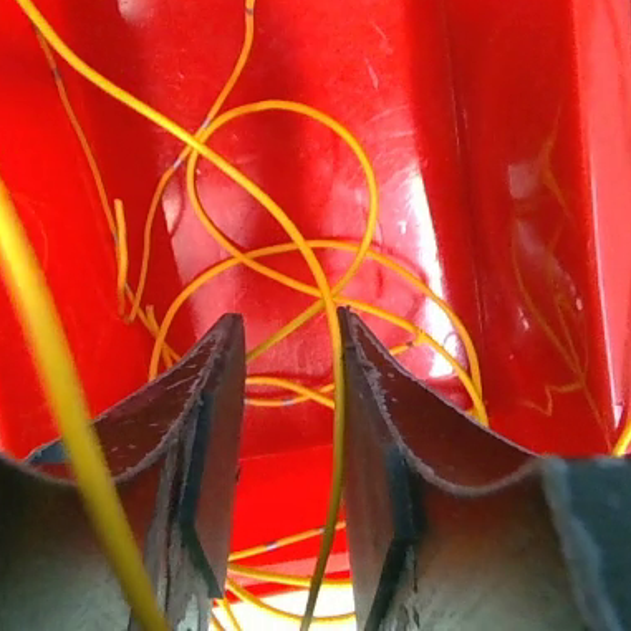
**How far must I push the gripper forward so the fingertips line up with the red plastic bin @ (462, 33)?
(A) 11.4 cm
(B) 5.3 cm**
B

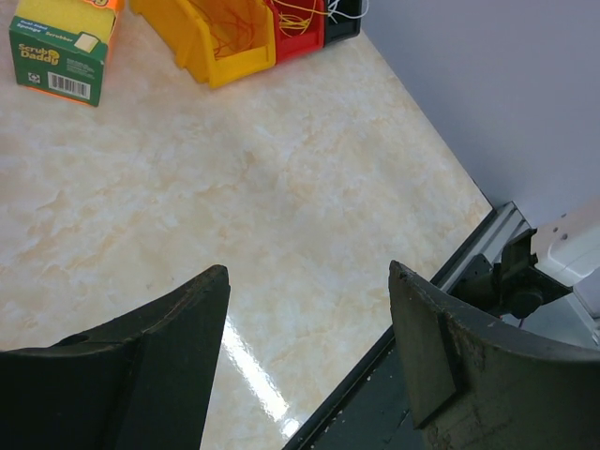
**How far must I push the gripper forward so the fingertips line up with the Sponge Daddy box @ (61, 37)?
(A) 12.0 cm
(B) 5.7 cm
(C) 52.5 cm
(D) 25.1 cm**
D

